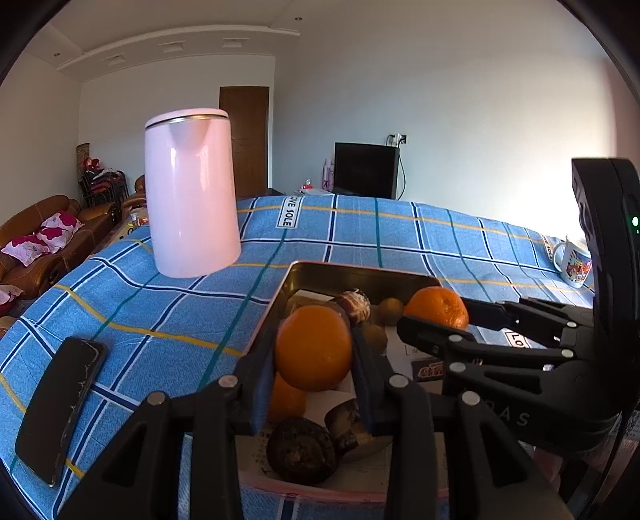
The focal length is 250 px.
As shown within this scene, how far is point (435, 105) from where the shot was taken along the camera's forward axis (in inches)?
45.93

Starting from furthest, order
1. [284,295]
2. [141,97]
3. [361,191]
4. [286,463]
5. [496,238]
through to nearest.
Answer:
[141,97] > [361,191] > [496,238] > [284,295] > [286,463]

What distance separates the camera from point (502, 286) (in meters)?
0.298

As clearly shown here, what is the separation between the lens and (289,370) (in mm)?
94

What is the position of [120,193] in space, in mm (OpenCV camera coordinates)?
(-2855, -1190, 2641)

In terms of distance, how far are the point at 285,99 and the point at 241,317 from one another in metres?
3.966

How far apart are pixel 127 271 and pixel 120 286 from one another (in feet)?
0.102

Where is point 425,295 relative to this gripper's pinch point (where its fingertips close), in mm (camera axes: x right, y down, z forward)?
(73, -20, 16)

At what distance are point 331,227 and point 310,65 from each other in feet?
10.386

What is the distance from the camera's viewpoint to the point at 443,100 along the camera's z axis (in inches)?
43.30

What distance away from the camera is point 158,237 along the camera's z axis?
272mm

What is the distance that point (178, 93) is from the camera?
2665mm

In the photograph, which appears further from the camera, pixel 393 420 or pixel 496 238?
pixel 496 238

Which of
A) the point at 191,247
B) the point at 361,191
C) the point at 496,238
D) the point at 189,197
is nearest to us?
the point at 189,197

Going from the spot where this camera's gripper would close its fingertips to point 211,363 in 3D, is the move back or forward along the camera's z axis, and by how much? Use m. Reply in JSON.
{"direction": "forward", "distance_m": 0.044}

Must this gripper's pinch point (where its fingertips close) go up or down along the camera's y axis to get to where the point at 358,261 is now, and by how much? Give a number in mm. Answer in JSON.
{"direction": "up", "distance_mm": 52}

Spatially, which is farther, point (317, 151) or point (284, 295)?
point (317, 151)

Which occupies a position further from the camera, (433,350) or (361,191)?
(361,191)

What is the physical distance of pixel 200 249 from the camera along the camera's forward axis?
0.289 metres

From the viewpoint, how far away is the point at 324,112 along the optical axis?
7.531 ft

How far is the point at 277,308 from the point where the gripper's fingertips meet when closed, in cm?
7.7

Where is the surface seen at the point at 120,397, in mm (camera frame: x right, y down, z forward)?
(-152, 97, 129)

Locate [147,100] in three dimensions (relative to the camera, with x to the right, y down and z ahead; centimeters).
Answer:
(-262.3, -274.8, 244.9)

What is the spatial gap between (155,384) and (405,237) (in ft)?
1.322

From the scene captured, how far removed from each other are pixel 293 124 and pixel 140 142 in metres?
2.475

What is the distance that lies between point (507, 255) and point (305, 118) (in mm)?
3081

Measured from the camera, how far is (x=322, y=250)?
371 mm
